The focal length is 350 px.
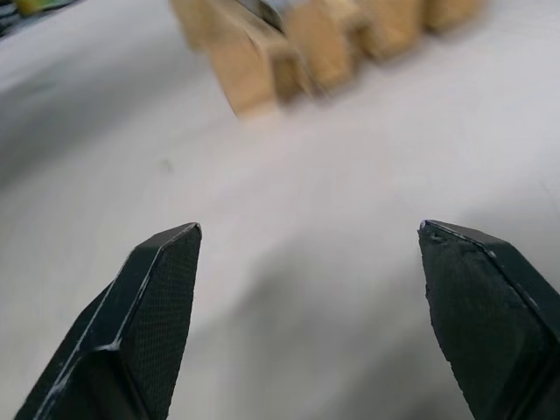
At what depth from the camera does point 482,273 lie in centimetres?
6.9

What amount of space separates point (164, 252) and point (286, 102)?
156 millimetres

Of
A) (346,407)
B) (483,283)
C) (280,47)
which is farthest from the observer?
(280,47)

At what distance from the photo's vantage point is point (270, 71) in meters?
0.187

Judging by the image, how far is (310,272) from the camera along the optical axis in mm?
124

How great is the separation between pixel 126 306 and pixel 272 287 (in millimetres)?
69

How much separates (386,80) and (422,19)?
46 mm

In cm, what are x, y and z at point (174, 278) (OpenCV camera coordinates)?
(-2.3, 1.6, 7.9)

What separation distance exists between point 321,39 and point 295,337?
0.154 m

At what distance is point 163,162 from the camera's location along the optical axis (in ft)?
0.660

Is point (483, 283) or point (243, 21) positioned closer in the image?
point (483, 283)

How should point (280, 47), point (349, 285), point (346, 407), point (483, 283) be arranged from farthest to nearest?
point (280, 47), point (349, 285), point (346, 407), point (483, 283)

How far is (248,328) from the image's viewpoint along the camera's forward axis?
114mm

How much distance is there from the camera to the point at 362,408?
0.088 meters

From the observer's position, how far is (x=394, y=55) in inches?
8.05

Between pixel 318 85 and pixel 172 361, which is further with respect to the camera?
pixel 318 85

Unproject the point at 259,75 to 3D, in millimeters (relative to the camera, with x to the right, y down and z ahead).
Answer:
(-10, -75, 194)

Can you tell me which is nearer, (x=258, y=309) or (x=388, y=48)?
(x=258, y=309)

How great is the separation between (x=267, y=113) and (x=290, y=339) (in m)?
0.140

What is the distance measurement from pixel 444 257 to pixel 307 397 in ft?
0.175

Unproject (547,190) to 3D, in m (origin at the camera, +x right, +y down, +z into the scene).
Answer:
(0.094, -0.006, 0.118)

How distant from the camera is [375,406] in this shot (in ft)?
0.283

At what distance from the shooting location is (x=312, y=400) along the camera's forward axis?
95 mm
